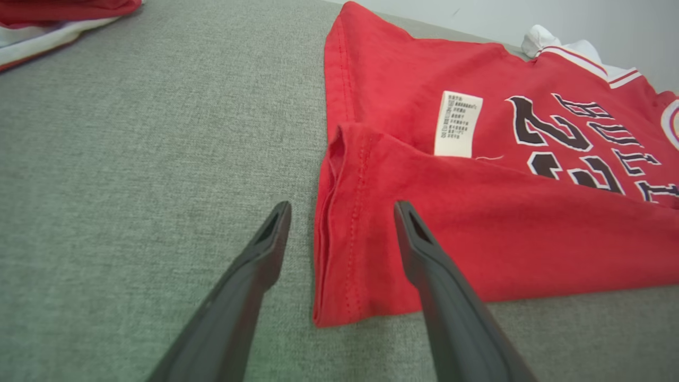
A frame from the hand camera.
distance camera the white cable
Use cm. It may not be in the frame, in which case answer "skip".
skip

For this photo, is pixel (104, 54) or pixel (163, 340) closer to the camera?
pixel (163, 340)

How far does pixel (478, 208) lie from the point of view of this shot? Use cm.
13

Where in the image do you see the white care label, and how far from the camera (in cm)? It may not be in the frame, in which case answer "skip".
(457, 125), 13cm

